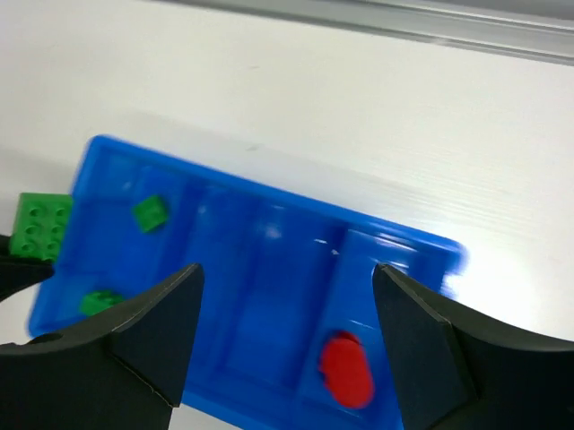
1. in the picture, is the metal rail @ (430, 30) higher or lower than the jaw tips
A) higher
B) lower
A
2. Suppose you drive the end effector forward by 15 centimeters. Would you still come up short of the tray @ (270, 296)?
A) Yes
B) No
B
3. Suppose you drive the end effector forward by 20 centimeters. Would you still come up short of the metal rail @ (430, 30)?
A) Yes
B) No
A
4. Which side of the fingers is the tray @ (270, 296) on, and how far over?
left: 2.0 centimeters
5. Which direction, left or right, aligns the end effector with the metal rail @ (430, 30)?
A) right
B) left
A
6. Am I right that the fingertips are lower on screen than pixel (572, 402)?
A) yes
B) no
B
